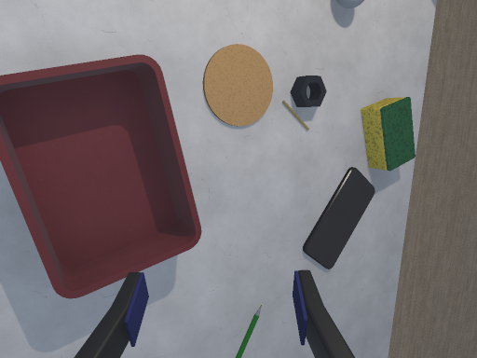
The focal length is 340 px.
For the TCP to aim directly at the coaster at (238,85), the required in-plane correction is 0.01m to the right and 0.01m up.
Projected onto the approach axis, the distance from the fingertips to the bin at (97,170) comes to 0.19m.
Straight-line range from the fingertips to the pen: 0.36m.
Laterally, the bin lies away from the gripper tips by 0.13m to the left.
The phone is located 0.40m from the end effector's fingertips.
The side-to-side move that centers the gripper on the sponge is 0.22m to the right.
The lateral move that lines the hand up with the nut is 0.11m to the right.
